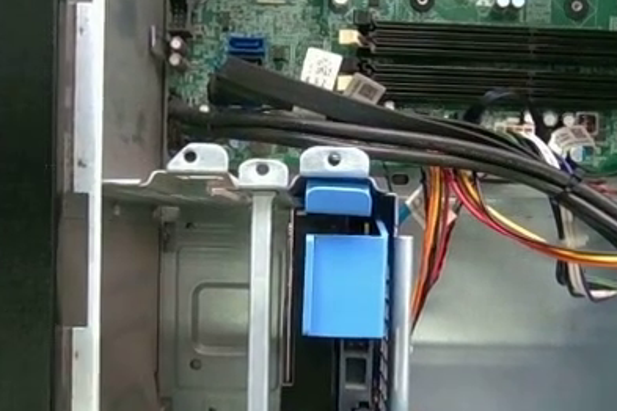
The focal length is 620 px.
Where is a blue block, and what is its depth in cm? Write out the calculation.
Position in the image: (344, 264)
Edge pixels: (345, 236), (345, 338)
Span in pixels = 338 - 236 = 102 px
Real span: about 2.6 cm
Distance from the camera = focal length * real span / span in pixels = 620 * 2.6 / 102 = 15.8 cm
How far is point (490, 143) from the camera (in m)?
0.239
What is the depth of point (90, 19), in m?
0.144
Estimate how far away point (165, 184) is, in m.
0.172
